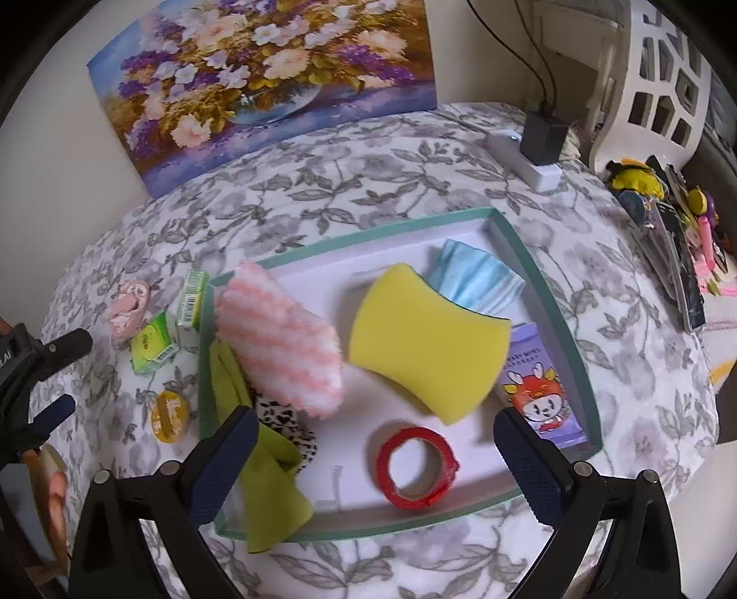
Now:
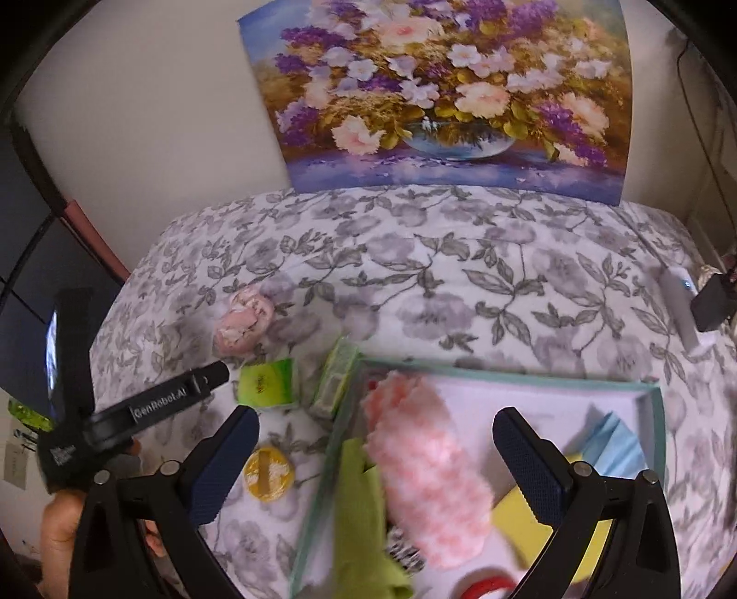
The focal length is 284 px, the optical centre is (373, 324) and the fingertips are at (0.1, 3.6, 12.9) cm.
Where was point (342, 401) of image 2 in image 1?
[200, 316]
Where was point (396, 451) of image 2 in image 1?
[235, 321]
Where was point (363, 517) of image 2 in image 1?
[230, 394]
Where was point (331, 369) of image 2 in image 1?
[185, 294]
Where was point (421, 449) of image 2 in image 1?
[257, 312]
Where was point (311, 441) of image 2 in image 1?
[194, 371]
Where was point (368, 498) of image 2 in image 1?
[228, 375]
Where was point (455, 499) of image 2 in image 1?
[295, 339]
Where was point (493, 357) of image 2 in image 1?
[321, 242]
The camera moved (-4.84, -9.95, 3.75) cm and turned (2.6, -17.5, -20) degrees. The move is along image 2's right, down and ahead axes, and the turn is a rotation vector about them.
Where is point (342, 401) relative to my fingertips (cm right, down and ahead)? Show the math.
Same point in image 1: (200, 316)
Lens distortion: too large to triangulate
Depth by eye ≈ 22.4 cm
Right of the camera = (x − centre x) × depth ÷ focal length = (342 − 373) × 22.4 ÷ 284 = -2.4 cm
Down from the camera = (y − centre y) × depth ÷ focal length = (401 − 324) × 22.4 ÷ 284 = 6.1 cm
Offset = (right, down, depth) − fingertips = (-2.4, 6.1, 22.4) − (0.1, 3.6, 12.9) = (-2.5, 2.5, 9.5) cm
Is that point where the fingertips would close? no
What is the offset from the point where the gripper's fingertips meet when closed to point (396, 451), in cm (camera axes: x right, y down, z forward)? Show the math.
Same point in image 1: (235, 321)
Lens distortion: too large to triangulate
Depth by eye ≈ 17.3 cm
Right of the camera ≈ 1.5 cm
Down from the camera ≈ 8.4 cm
Offset = (right, down, depth) − fingertips = (1.5, 8.4, 17.3) − (0.1, 3.6, 12.9) = (1.4, 4.8, 4.4) cm
Is that point where the fingertips would close? no
